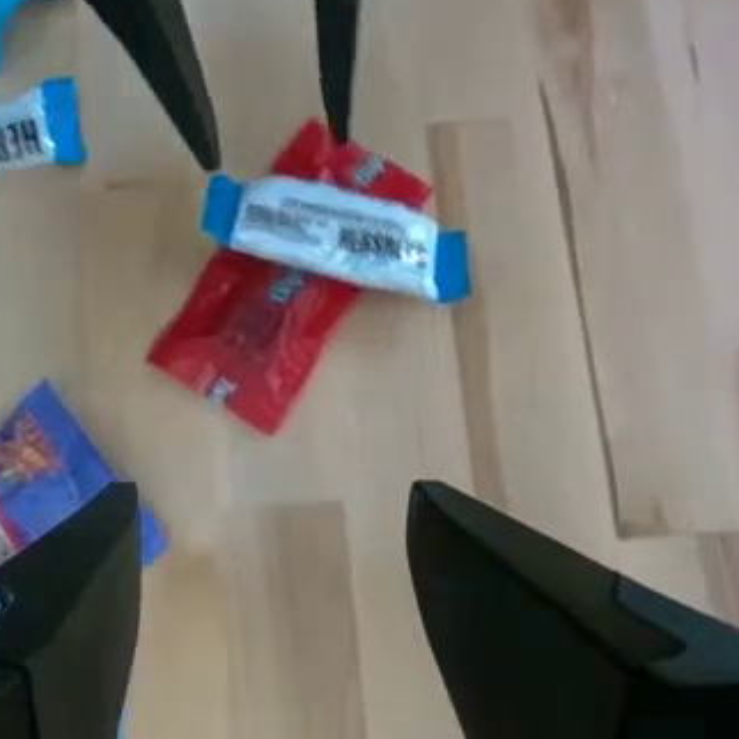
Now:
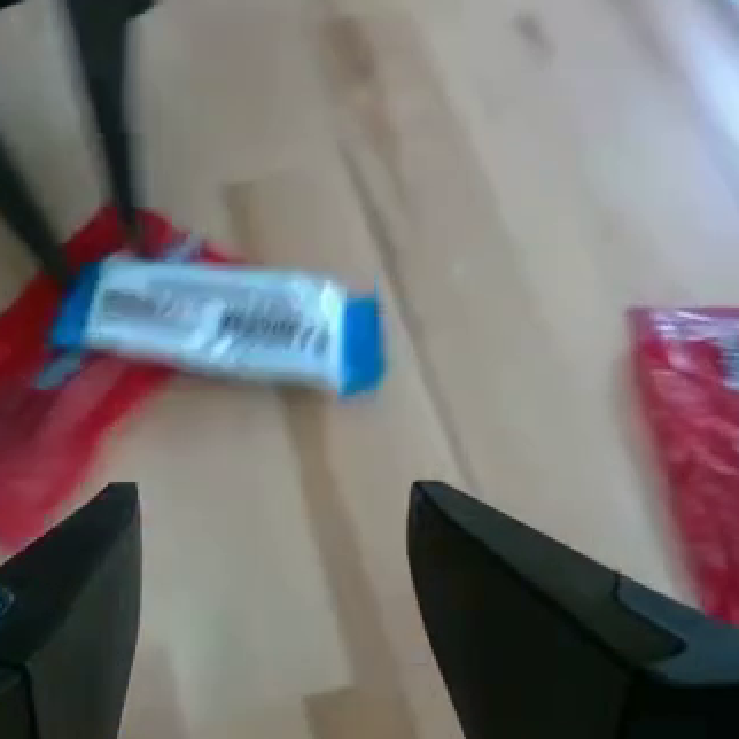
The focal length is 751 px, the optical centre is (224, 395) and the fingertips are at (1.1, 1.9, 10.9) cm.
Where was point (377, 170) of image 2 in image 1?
[569, 120]
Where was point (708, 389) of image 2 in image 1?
out of view
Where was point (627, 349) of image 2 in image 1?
out of view
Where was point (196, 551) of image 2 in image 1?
[378, 437]
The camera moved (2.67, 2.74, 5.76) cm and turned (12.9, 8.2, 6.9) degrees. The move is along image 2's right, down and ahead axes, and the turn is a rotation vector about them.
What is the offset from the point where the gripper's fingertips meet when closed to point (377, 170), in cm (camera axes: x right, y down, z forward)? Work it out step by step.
Match in image 1: (569, 120)
Lens distortion: small
Corrected for the turn = (569, 120) rotated by (-12.9, -8.2, -6.9) degrees = (409, 280)
Disparity in y = 280 - 170 = 110 px
Pixels from centre = 280 - 395 = -115 px
Depth = (focal length * move down - pixels from centre * move ahead) / disparity = (751 * 2.74 - (-115) * 5.76) / 110 = (2057.74 - (-662.4)) / 110 = 2720.14 / 110 = 24.7 cm
Right of the camera = (x - centre x) * depth / focal length = (377 - 224) * 24.7 / 751 = 5.0 cm
Down from the camera = (y - centre y) * depth / focal length = (170 - 395) * 24.7 / 751 = -7.4 cm
Offset = (right, down, depth) - fingertips = (5.0, -7.4, 24.7) - (1.1, 1.9, 10.9) = (3.9, -9.3, 13.8) cm
Between the fingers? no
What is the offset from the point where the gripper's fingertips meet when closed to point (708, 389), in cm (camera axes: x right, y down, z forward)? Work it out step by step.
Match in image 1: out of view, so can't triangulate
Depth by eye ≈ 20.7 cm
Right of the camera ≈ 13.5 cm
Down from the camera ≈ -0.2 cm
Offset = (right, down, depth) - fingertips = (13.5, -0.2, 20.7) - (1.1, 1.9, 10.9) = (12.4, -2.1, 9.8) cm
Between the fingers? no
